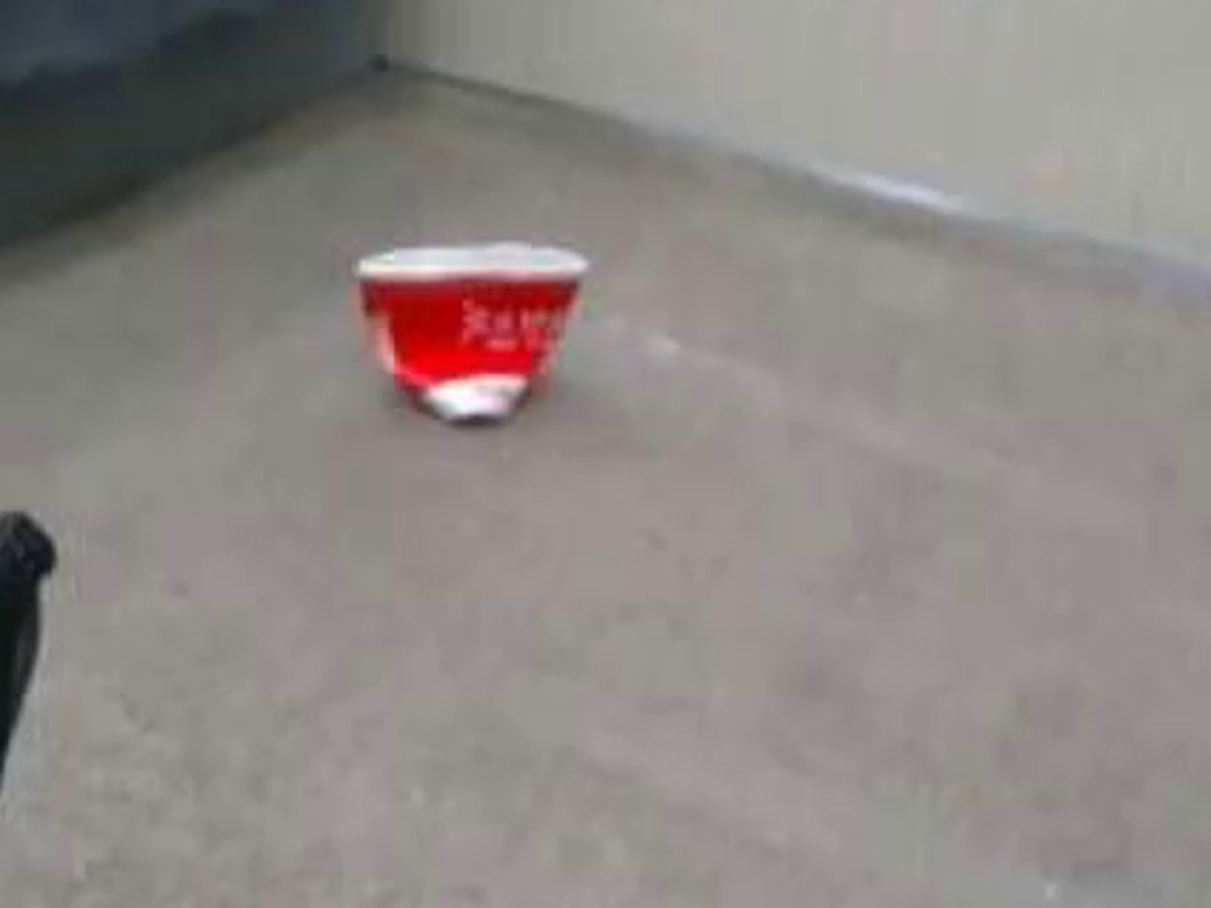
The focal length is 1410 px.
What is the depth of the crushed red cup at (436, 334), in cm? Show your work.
Physical size ~ 13.2 cm
Edge pixels: (369, 334), (561, 334)
Size in the image = 561 - 369 = 192 px
Depth = focal length * physical size / size in the image = 1410 * 13.2 / 192 = 96.9 cm
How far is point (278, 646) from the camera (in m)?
0.76
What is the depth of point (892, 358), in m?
1.10
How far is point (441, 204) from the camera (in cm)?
128.7
